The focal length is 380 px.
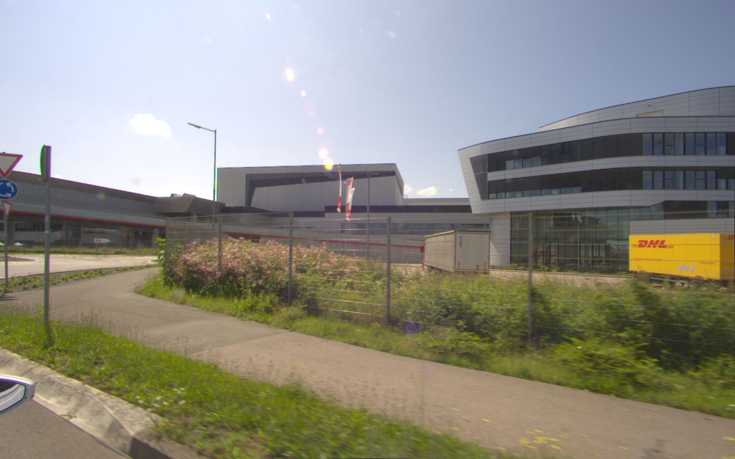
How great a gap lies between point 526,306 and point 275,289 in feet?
17.5

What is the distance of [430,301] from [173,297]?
21.9ft

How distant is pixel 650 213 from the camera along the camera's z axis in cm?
4653

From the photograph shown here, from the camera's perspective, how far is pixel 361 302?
25.7ft

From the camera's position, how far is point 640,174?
46.1 metres

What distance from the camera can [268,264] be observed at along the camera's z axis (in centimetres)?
879

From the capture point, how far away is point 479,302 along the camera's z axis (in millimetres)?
6634

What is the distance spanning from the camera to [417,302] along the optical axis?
7.21 m

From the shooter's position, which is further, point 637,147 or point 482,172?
point 482,172

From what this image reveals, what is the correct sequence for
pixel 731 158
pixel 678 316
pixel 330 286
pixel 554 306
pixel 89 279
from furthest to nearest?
pixel 731 158 → pixel 89 279 → pixel 330 286 → pixel 554 306 → pixel 678 316

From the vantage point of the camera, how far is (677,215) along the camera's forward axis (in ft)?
149

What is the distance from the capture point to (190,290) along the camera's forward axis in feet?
34.1

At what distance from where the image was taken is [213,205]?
76.5 feet

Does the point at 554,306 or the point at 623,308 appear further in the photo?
the point at 554,306

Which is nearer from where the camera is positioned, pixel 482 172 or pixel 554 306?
pixel 554 306

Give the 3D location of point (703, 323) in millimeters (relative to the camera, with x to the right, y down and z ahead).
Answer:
(4312, 1074, 4828)

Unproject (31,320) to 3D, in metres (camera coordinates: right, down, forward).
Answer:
(-5.30, 1.28, 5.92)

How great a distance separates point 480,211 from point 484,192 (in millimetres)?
2880

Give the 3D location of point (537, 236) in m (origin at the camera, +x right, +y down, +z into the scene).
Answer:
(2.60, 0.01, 5.76)

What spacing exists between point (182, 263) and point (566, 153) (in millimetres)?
52289

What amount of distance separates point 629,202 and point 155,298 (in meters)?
52.8

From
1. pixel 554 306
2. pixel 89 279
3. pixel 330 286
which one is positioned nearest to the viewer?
pixel 554 306

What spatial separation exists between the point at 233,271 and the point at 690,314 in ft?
29.3
